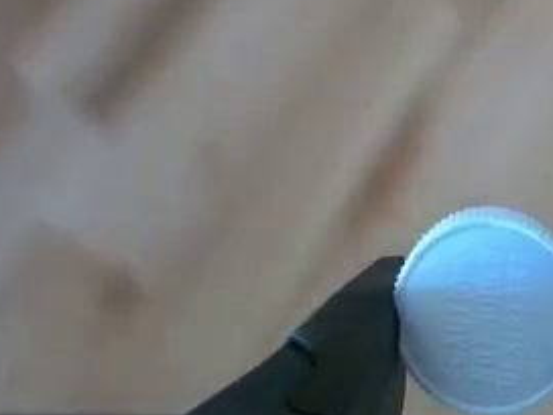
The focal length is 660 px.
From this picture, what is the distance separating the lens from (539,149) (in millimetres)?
244

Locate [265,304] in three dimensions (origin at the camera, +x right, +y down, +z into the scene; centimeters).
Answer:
(-0.3, 3.5, 24.8)

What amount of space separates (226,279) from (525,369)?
17.5 centimetres

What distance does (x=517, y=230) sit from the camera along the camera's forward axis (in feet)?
0.274

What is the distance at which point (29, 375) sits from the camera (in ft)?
0.836

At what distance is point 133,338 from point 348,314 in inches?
7.19

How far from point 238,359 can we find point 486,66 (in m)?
0.146

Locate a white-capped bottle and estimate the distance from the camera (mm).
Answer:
[488, 312], 84 mm

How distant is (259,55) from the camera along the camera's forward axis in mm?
263

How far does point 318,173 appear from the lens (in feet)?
0.831

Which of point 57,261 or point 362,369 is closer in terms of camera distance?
point 362,369

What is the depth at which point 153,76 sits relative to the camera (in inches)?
10.52

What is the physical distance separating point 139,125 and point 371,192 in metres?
0.091

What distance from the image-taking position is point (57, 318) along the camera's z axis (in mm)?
257

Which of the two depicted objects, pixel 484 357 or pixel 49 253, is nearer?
pixel 484 357

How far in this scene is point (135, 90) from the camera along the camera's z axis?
26.7 centimetres

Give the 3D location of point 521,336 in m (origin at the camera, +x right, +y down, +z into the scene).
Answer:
(0.032, 0.017, 0.083)

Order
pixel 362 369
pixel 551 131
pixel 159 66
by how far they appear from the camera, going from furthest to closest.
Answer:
1. pixel 159 66
2. pixel 551 131
3. pixel 362 369
